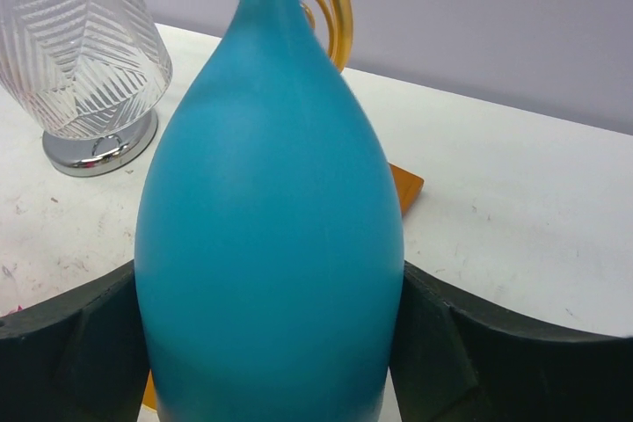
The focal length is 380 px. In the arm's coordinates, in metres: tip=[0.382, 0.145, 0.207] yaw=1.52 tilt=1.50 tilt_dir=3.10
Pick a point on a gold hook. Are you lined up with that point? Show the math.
Gold hook: at (336, 46)
Spot straight below the gripper: (270, 257)
Error right in the picture ≈ 0.036 m
Error up in the picture ≈ 0.109 m
Picture right, in the arm's axes = (cos(yaw), sin(yaw)) = (cos(1.52), sin(1.52)) = (0.051, 0.999)
Picture up, in the arm's axes = (-sin(yaw), cos(yaw)) = (-0.999, 0.051)
Move = error right × picture right + error up × picture up = 0.036 × (0.051, 0.999) + 0.109 × (-0.999, 0.051) = (-0.107, 0.042) m
New position = tip + move = (0.382, 0.145) + (-0.107, 0.042) = (0.275, 0.187) m
Distance to move = √((-0.107)² + 0.042²) = 0.115 m
Lined up (within 0.02 m)? 0.115 ≥ 0.02, so no
